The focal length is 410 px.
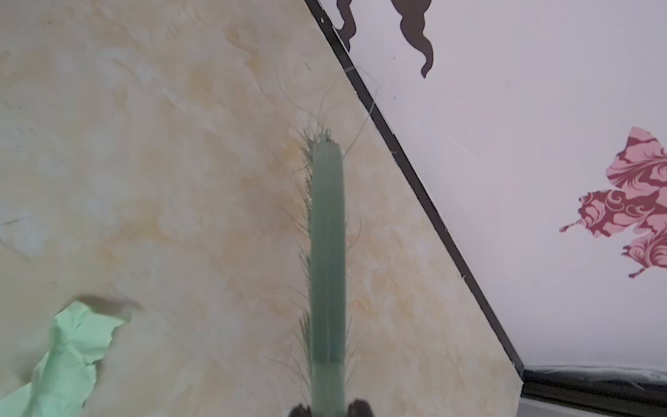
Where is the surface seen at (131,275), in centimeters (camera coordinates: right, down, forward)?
(-12.0, 3.7, 24.3)

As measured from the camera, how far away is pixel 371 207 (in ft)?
1.32

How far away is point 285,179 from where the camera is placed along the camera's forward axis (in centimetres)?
33.2

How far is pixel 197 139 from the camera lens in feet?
0.92

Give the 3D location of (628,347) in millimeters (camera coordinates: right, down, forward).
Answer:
(385, 169, 542)

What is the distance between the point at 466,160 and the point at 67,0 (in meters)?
0.39

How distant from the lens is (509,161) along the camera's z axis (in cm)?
44.4

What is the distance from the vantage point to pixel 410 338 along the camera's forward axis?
1.393 feet

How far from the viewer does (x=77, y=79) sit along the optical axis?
0.23m

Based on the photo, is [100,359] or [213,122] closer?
[100,359]

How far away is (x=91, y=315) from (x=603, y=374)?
648 millimetres

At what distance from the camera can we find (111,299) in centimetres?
23.4

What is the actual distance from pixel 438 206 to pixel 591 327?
0.26 metres

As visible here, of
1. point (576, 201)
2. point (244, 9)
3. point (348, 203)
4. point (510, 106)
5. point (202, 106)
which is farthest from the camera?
point (576, 201)

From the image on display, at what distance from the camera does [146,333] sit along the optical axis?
0.25m

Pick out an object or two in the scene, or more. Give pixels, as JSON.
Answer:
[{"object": "thin brush", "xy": [327, 250]}]

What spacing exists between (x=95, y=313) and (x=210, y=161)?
114 millimetres

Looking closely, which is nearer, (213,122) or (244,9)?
(213,122)
